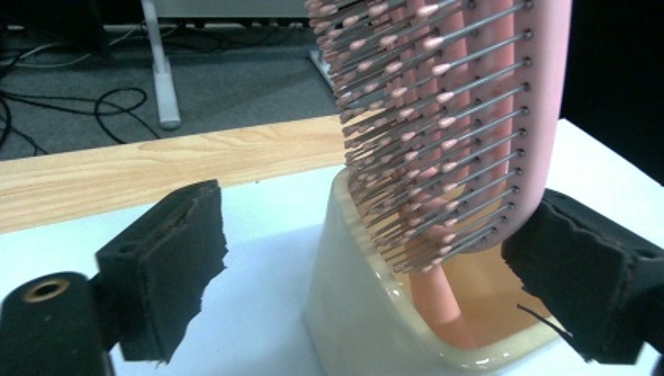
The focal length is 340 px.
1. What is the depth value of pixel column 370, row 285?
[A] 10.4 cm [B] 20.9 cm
A
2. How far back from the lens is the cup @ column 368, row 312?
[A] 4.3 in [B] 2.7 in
A
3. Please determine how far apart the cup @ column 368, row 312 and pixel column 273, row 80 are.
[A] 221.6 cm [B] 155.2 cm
B
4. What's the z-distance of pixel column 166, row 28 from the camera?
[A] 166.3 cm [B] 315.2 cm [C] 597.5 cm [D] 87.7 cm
A
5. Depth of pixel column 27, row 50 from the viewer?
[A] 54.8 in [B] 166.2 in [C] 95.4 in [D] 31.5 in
A
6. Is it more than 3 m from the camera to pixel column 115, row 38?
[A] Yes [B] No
B
